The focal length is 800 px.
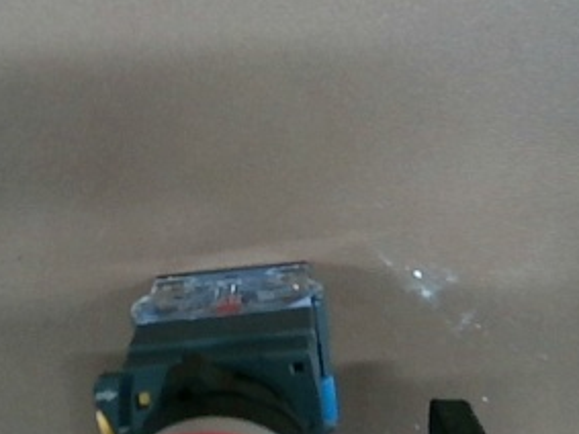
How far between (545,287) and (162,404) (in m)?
0.088

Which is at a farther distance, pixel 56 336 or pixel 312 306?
pixel 56 336

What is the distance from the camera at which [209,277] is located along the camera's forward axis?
0.167 meters

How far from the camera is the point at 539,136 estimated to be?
0.531ft

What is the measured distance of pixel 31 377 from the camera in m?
0.174

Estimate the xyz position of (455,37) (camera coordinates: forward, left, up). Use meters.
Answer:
(0.156, -0.033, 0.036)

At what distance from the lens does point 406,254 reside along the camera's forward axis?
16.8cm

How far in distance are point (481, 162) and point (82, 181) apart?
8.2 cm

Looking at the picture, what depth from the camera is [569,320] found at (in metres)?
0.173

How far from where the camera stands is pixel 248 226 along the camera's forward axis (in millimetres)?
166

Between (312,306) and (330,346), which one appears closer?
(312,306)

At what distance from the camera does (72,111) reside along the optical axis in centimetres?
15.8

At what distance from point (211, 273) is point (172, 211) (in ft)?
0.051

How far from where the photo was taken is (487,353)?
174mm

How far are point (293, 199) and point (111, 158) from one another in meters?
0.038

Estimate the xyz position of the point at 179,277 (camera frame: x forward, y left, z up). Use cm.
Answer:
(16.9, 2.3, -1.2)

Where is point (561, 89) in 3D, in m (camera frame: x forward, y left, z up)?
(0.159, -0.054, 0.026)

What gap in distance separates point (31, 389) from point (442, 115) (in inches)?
4.14

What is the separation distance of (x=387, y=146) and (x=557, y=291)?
4.8 centimetres

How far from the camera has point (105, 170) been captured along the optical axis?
6.36 inches
